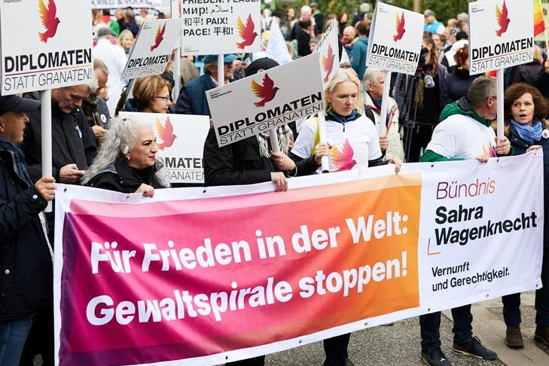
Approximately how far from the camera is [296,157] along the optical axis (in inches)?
235

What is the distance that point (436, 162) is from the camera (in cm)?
582

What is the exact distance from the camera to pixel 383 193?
5.60m

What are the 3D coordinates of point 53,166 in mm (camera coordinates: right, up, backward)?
(-1460, 114, -5833)

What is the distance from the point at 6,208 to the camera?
434 cm

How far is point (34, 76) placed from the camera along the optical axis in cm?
481

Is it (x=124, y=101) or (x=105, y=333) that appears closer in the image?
(x=105, y=333)

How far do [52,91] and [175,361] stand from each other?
2.30 meters

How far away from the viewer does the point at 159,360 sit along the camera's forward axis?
4.84 m

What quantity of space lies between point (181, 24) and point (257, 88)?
3.64 metres

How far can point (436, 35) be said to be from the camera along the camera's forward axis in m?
15.6

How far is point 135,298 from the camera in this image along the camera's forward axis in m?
4.75

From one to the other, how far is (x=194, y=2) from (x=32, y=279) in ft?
16.5

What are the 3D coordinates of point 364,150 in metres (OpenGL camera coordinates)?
(0.62, 0.22, -5.94)

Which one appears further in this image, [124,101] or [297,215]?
[124,101]

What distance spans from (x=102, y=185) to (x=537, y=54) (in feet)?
23.0

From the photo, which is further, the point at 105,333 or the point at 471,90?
the point at 471,90

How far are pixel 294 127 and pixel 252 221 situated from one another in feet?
10.7

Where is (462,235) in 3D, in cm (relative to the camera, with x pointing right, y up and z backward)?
(130, -36, -597)

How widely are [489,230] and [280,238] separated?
5.58 feet

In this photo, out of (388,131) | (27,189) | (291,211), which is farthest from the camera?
(388,131)

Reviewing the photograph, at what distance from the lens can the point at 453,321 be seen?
646 centimetres

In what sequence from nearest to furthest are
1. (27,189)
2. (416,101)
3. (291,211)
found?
(27,189), (291,211), (416,101)
